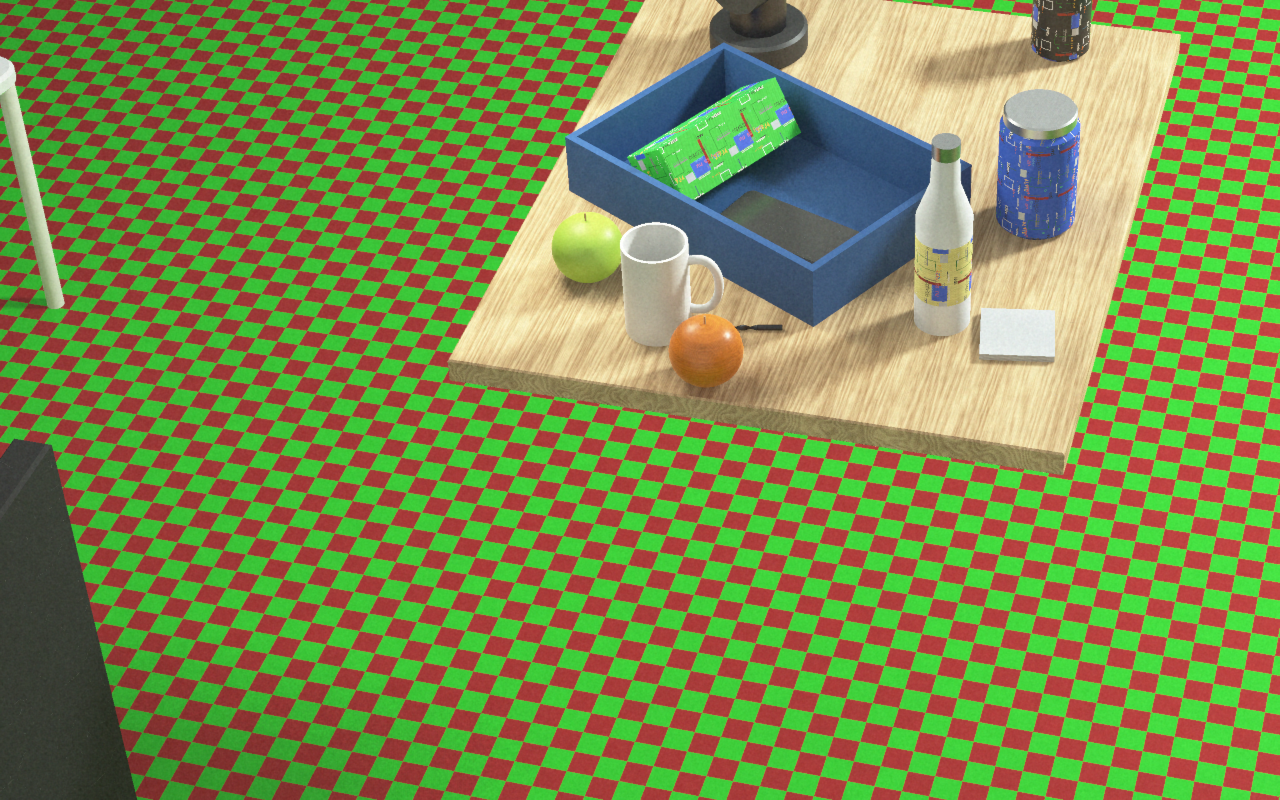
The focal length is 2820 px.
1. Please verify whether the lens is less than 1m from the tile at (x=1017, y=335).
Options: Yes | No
No
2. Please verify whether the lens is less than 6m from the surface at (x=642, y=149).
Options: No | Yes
Yes
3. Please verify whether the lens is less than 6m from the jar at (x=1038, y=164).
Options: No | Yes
Yes
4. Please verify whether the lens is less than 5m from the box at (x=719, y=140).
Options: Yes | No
Yes
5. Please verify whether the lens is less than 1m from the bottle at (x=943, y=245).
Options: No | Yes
No
